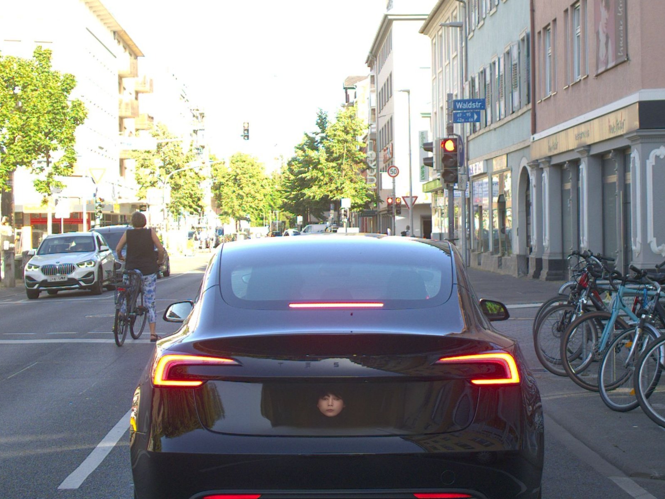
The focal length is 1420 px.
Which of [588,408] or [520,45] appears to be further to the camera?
[520,45]

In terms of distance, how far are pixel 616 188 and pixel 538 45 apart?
1079 cm

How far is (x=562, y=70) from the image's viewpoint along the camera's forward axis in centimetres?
3800

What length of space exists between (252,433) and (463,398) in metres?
0.86

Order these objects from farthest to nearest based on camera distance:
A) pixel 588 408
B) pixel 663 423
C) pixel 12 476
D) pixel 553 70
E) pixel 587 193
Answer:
pixel 553 70 → pixel 587 193 → pixel 588 408 → pixel 663 423 → pixel 12 476

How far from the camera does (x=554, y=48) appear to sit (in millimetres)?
38792

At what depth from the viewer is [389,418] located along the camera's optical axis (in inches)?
228

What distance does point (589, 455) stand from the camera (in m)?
9.61

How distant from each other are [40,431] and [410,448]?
5604mm

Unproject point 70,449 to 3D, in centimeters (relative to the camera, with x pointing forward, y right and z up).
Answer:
(980, -180, -137)

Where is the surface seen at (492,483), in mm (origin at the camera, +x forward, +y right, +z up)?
(5632, 633, -918)

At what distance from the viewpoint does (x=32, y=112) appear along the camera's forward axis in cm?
4410

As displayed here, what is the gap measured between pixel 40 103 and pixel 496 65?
52.9 feet

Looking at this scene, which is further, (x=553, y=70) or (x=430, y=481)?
(x=553, y=70)

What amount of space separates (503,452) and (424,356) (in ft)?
1.72

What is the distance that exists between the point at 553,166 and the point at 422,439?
33636 mm

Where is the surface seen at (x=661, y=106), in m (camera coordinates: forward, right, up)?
(27.07, 6.26, 2.69)

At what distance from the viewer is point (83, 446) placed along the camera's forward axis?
999cm

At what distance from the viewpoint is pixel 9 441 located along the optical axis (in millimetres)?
10203

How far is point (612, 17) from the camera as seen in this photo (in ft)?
101

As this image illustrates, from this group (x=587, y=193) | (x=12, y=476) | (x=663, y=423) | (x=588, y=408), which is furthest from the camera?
(x=587, y=193)

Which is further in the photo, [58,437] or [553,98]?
[553,98]

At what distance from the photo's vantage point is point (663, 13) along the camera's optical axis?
89.1 ft
